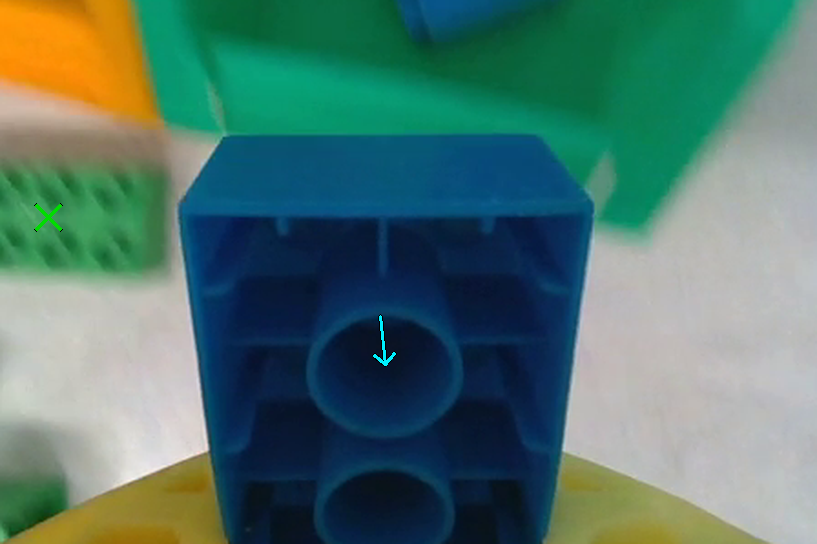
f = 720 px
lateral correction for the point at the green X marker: left
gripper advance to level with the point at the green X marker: 11 centimetres
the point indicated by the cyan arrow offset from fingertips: right 0 centimetres, then up 3 centimetres, then back 1 centimetre
